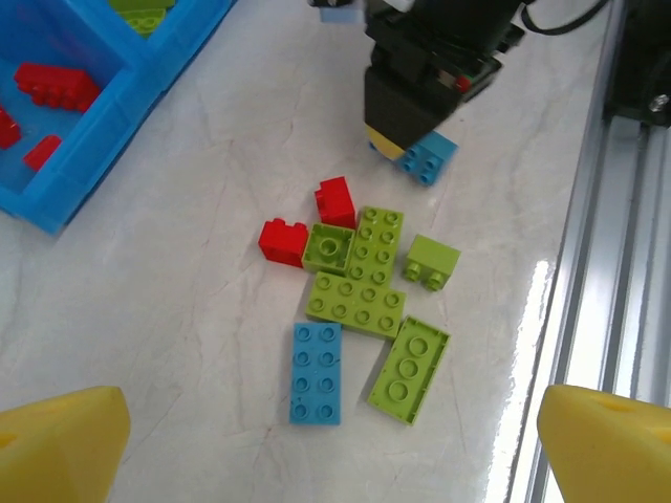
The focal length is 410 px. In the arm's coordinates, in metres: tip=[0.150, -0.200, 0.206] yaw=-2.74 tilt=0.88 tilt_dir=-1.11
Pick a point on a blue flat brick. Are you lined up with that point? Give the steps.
Blue flat brick: pixel (315, 372)
Going straight down, the gripper lands at: (353, 428)
Gap right in the image ≈ -0.023 m
Gap up in the image ≈ 0.033 m
Image right, in the arm's axes = (cos(yaw), sin(yaw)) = (cos(-2.74), sin(-2.74)) = (-0.920, -0.391)
Image up, in the arm's axes = (-sin(yaw), cos(yaw)) = (0.391, -0.920)
Move = gap right × image right + gap up × image up = -0.023 × (-0.920, -0.391) + 0.033 × (0.391, -0.920) = (0.034, -0.021) m
New position = tip + move = (0.150, -0.200) + (0.034, -0.021) = (0.184, -0.221) m
Distance to move = √(0.034² + (-0.021)²) = 0.040 m
Lined up (within 0.02 m)? 0.040 ≥ 0.02, so no
